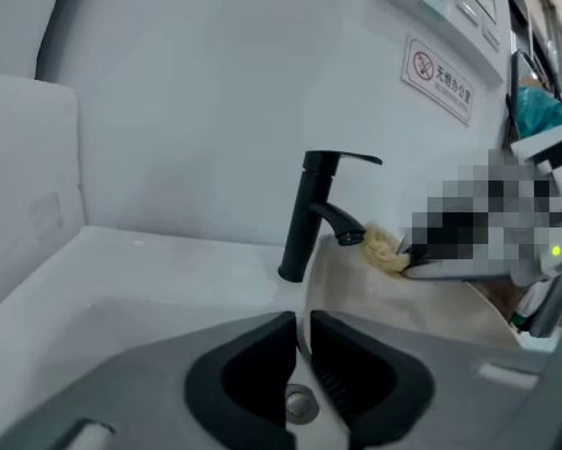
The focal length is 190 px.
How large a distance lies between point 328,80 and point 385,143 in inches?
6.19

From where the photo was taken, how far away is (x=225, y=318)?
0.667 ft

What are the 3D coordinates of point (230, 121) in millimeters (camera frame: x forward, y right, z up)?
(269, -79, 156)

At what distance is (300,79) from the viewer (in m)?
0.259

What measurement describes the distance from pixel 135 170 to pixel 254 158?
19.5 centimetres

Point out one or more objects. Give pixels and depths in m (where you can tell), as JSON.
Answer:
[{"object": "sponge", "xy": [383, 251]}, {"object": "tap", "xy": [312, 215], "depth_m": 0.224}]

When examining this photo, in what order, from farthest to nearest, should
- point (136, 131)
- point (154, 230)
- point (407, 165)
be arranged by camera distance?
1. point (407, 165)
2. point (154, 230)
3. point (136, 131)

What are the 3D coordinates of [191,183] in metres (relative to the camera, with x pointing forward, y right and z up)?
(0.292, -0.143, 0.065)

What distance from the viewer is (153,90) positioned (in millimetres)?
231

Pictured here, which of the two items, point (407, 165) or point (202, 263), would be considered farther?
point (407, 165)

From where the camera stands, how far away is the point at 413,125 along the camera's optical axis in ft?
1.015

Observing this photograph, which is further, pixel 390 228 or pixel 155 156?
pixel 390 228

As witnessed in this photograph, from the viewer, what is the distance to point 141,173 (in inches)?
10.73

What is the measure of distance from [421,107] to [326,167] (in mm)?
310

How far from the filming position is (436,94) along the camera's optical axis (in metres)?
0.289

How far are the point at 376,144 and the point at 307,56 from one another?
197mm

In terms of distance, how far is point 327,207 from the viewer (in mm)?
202

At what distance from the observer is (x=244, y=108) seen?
10.45 inches
